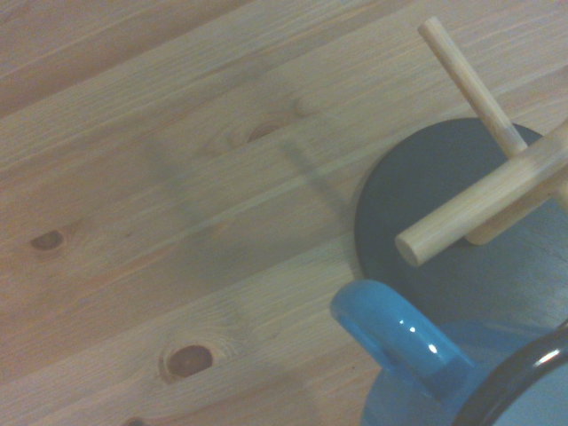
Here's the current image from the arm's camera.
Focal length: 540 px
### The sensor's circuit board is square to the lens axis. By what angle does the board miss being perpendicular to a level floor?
approx. 77 degrees

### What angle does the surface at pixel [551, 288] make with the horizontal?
approx. 2 degrees

